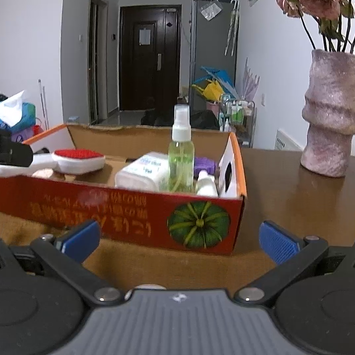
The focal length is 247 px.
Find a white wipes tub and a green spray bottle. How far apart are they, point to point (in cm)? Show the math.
White wipes tub: at (144, 175), depth: about 30.6 cm
Green spray bottle: at (181, 154), depth: about 29.1 cm
Gap across the image: about 5.3 cm
Depth gap = 30.6 - 29.1 = 1.5 cm
Total distance = sqrt(gap across the image^2 + depth gap^2) = sqrt(5.3^2 + 1.5^2) = 5.5 cm
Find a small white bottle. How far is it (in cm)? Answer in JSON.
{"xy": [206, 184], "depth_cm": 32.1}
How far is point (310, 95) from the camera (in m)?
0.413
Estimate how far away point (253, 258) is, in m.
0.233
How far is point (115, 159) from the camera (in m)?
0.460
